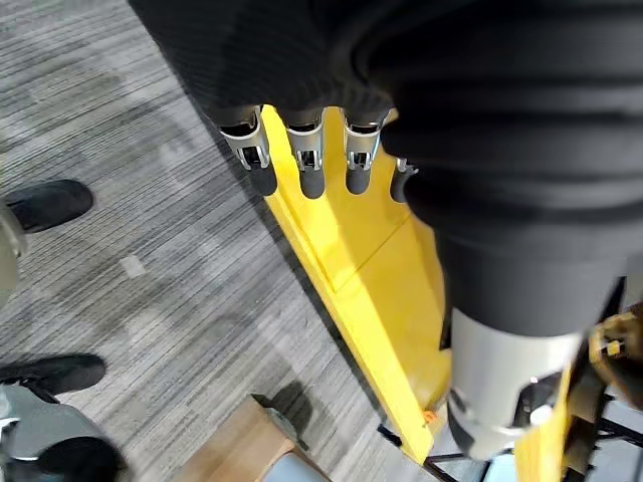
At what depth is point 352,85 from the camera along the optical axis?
74 millimetres

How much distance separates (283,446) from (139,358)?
33.5 centimetres

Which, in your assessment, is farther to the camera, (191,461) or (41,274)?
(191,461)

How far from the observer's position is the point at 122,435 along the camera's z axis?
0.614 metres

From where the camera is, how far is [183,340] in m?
0.664

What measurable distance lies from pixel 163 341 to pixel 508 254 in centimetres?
71.2

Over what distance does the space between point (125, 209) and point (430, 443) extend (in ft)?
3.557

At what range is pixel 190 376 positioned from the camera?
683mm

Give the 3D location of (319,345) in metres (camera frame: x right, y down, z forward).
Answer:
(-0.025, 0.250, 0.908)

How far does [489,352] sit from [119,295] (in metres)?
0.670

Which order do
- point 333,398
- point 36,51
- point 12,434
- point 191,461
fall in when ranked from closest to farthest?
point 12,434 < point 36,51 < point 191,461 < point 333,398

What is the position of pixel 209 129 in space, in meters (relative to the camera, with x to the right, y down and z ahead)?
(-0.242, -0.266, 0.641)

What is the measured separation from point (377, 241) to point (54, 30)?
664 mm

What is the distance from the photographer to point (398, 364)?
0.846 metres

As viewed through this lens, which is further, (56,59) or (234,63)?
(56,59)

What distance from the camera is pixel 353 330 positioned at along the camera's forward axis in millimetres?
710

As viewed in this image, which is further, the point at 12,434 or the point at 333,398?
the point at 333,398

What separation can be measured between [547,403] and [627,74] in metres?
0.060

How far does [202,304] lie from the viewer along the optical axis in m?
0.679

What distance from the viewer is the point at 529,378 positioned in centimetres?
6.2

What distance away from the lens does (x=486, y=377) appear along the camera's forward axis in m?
0.066

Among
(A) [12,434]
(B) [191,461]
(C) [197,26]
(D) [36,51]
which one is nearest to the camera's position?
(C) [197,26]

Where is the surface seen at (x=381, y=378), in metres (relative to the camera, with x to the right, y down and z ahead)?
(0.134, 0.303, 0.804)
